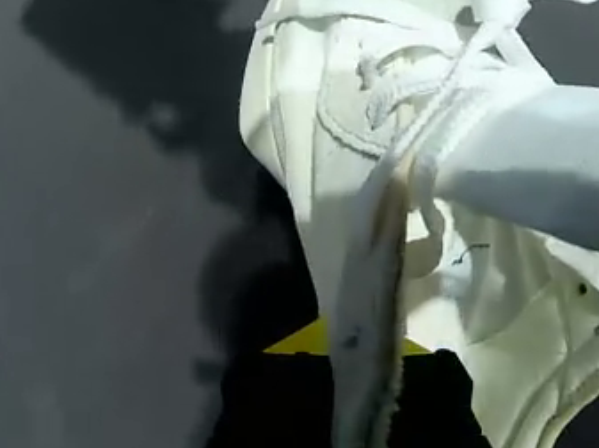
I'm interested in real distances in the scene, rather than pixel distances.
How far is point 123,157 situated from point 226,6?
0.130 m

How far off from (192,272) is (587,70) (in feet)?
1.141

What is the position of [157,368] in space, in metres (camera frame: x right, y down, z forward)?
(-0.099, 0.099, 0.230)

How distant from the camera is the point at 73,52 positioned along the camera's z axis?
9.51 inches

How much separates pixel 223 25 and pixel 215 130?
7.9cm

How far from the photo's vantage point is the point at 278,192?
0.233m

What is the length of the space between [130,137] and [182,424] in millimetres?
198

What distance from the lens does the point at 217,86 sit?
0.237 metres

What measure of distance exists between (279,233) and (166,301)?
8.8cm

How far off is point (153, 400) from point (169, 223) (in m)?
0.125

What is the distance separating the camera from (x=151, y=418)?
0.229 m

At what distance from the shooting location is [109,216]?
0.772ft

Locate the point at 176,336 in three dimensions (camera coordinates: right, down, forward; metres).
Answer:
(-0.082, 0.074, 0.231)

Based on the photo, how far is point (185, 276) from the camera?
9.15 inches

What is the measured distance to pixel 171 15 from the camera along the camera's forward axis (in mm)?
241

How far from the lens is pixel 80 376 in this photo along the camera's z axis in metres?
0.231

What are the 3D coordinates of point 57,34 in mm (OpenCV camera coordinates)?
(-216, -148, 243)

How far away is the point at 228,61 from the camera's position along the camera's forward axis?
0.238 meters
